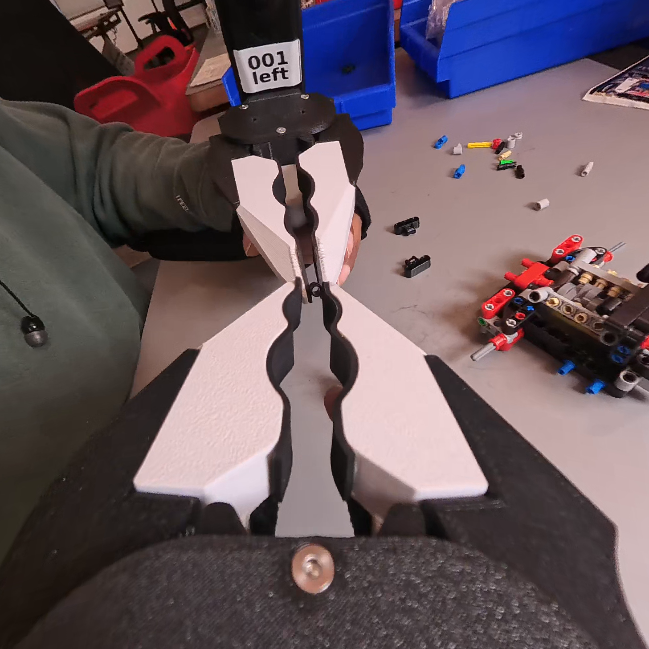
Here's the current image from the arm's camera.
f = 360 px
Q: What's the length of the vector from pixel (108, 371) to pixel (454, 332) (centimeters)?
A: ~25.6 cm
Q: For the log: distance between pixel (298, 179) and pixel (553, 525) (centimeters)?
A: 19.3 cm or so.
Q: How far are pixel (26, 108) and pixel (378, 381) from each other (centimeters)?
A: Approximately 44.3 cm.
